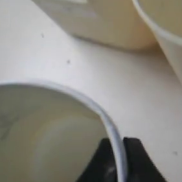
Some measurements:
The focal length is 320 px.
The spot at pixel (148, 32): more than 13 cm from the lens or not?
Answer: Yes
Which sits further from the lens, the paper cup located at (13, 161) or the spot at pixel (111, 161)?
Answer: The paper cup located at (13, 161) lies farther out.
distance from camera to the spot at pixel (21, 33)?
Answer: Roughly 41.7 cm.
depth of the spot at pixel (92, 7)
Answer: Close to 25.9 cm.
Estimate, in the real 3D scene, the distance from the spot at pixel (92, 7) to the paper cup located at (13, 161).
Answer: Estimated: 14.5 cm.
